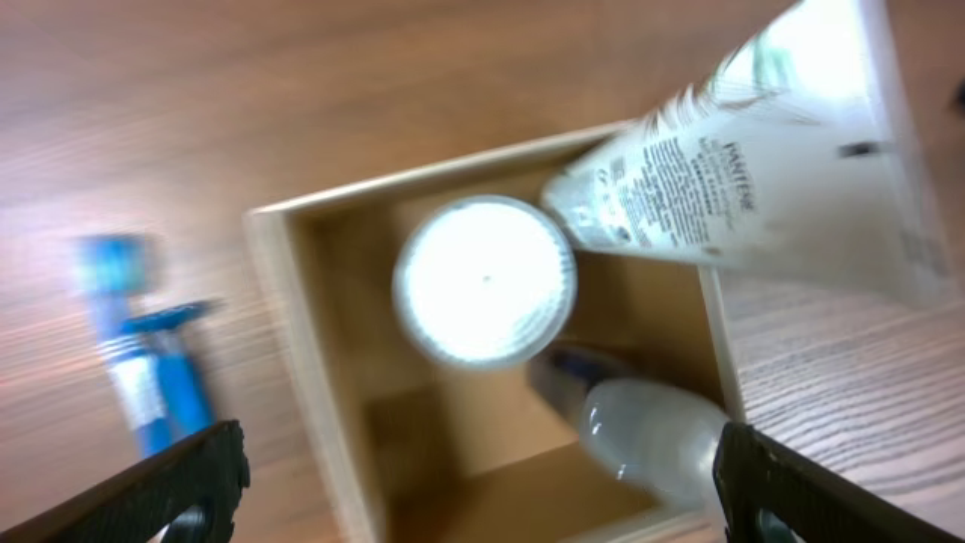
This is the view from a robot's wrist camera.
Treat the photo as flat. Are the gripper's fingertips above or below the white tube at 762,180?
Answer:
below
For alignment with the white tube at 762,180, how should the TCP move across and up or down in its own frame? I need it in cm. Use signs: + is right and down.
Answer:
(7.3, -3.8)
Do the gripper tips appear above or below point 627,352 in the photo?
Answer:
below
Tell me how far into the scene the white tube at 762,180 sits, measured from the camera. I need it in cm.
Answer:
12.7
